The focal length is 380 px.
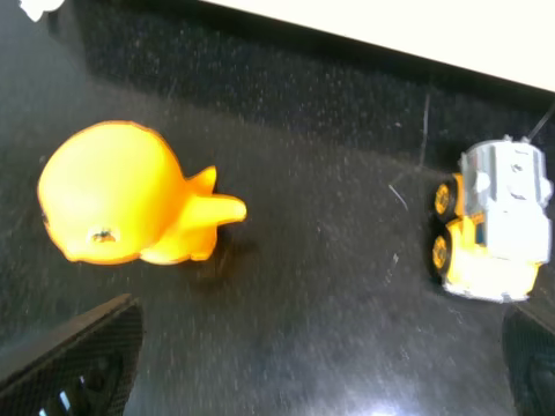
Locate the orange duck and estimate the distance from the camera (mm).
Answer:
[127, 210], 175 mm

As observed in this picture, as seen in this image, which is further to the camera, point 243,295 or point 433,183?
point 433,183

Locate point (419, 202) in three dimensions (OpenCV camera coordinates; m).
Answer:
(0.117, -0.004, 0.301)

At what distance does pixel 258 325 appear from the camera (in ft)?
0.900

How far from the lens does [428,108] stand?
13.04 inches

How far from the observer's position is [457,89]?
337mm

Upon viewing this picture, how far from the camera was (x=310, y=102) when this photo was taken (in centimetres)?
33.8

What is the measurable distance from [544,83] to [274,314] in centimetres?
23.9

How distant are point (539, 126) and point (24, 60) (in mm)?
480

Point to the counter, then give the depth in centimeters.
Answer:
[319,335], 27.0 centimeters

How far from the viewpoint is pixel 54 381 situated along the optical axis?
0.072 m

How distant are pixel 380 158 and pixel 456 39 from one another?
4.27 inches

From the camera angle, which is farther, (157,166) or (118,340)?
(157,166)

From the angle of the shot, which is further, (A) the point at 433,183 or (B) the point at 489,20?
(A) the point at 433,183

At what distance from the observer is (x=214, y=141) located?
1.080 feet

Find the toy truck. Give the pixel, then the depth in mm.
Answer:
[496, 220], 225 mm

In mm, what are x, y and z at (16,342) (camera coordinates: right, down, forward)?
(-186, 96, 277)

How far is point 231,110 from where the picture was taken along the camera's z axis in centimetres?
33.9

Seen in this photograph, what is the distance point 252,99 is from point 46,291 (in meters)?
0.226

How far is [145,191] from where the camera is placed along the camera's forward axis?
0.179m
